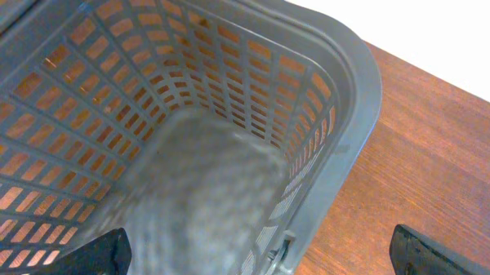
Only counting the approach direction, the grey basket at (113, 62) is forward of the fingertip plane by 10.9 inches.
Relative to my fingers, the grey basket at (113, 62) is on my left.
